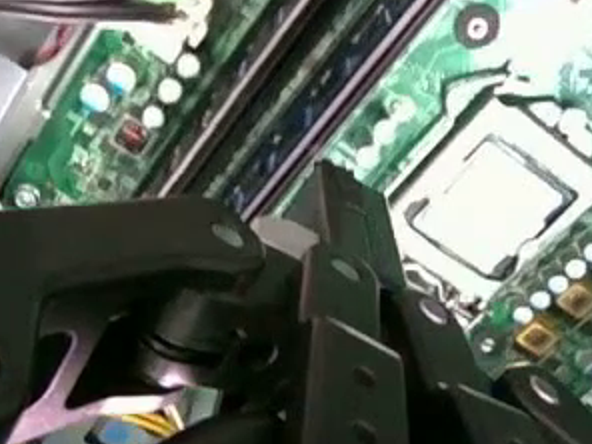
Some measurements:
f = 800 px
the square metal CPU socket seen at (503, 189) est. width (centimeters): 5.4
